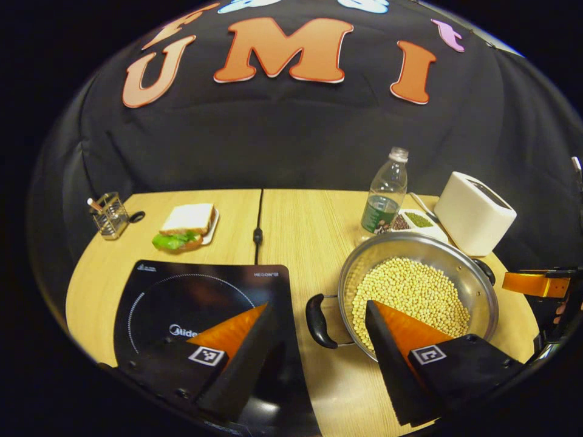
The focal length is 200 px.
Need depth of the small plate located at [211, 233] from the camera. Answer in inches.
14.9 inches
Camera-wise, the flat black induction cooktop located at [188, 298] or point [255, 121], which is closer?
the flat black induction cooktop located at [188, 298]
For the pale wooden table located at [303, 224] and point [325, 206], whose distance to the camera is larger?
point [325, 206]
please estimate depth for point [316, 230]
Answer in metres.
0.403 metres
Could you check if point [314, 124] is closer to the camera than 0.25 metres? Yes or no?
no
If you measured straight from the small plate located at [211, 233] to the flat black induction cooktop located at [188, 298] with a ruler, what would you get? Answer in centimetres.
19.1 centimetres
